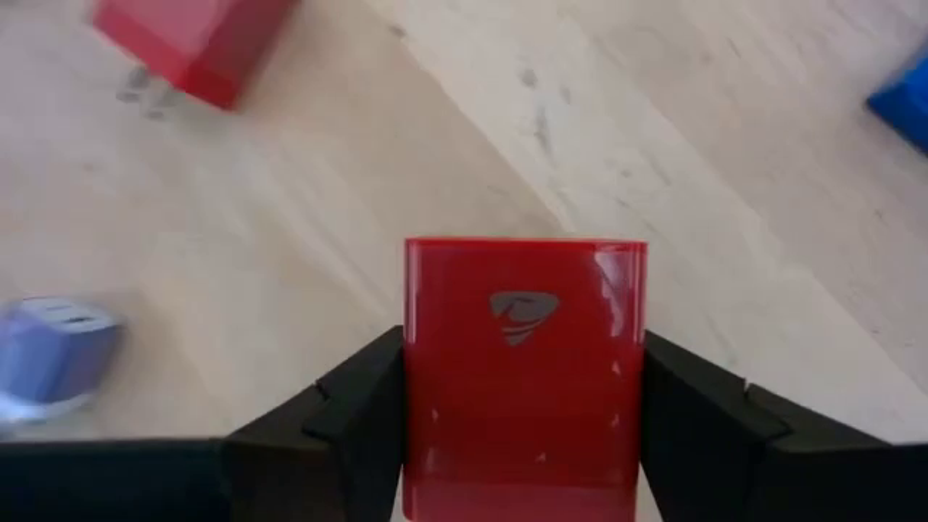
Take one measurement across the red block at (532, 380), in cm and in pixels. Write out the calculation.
Real size ≈ 4.2 cm
Opposite edges: (406, 379), (639, 382)
Size in the image = √((639 − 406)² + (382 − 379)²) = 233 px
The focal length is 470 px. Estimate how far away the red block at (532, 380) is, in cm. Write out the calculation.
Distance = focal length × real size / size in the image = 470 × 4.2 / 233 = 8.5 cm
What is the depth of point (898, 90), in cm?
12.7
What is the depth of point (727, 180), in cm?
14.6
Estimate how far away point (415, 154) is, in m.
0.17
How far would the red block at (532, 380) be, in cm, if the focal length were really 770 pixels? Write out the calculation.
Distance = focal length × real size / size in the image = 770 × 4.2 / 233 = 13.9 cm
